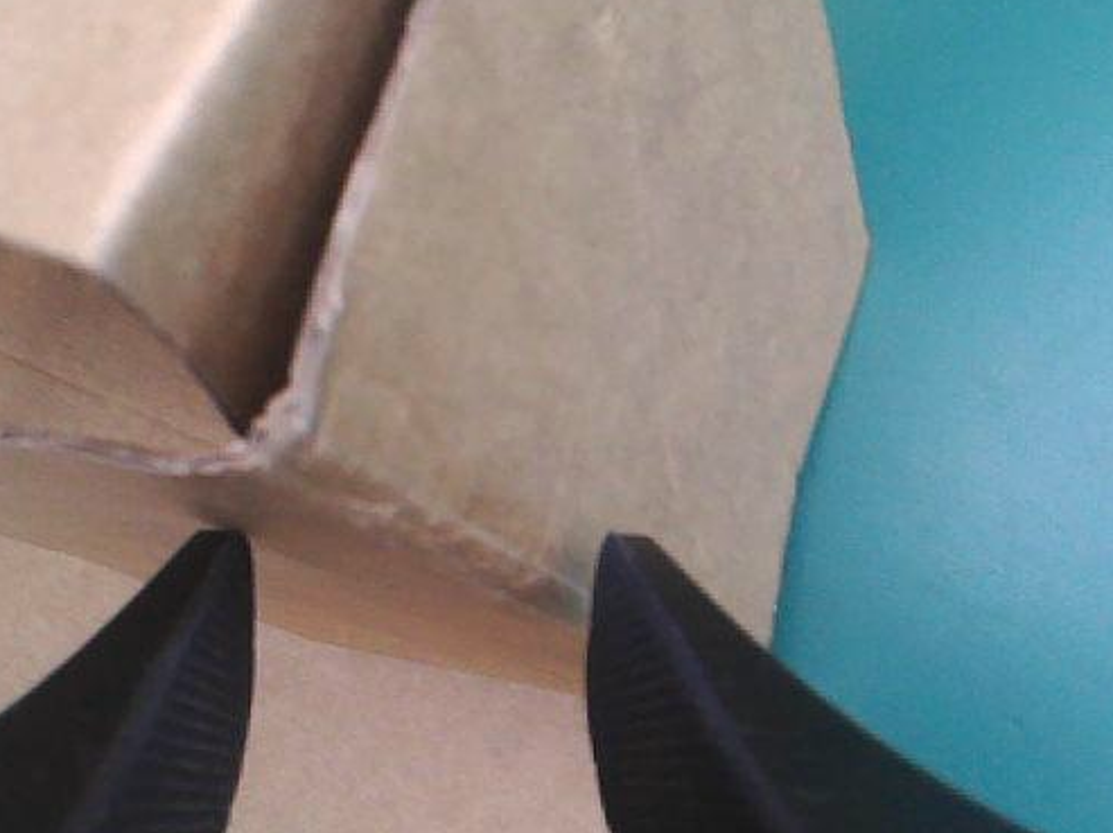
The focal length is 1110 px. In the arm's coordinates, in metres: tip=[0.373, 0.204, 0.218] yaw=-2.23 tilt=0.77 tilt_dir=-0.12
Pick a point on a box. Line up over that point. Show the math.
Box: at (369, 199)
Where the gripper would land: (692, 630)
Error right in the picture: about 0.017 m (as if seen from straight overhead; perspective puts the point's pixel left of the landing spot)
Error up in the picture: about 0.028 m
Picture right, in the arm's axes = (cos(yaw), sin(yaw)) = (cos(-2.23), sin(-2.23)) = (-0.612, -0.790)
Picture up, in the arm's axes = (-sin(yaw), cos(yaw)) = (0.790, -0.612)
Move = error right * picture right + error up * picture up = 0.017 * (-0.612, -0.790) + 0.028 * (0.790, -0.612) = (0.012, -0.031) m
Target = tip + move = (0.373, 0.204) + (0.012, -0.031) = (0.385, 0.173) m
Length of the move = sqrt(0.012^2 + (-0.031)^2) = 0.033 m
Lined up before the move (within 0.02 m)? 0.033 >= 0.02, so no
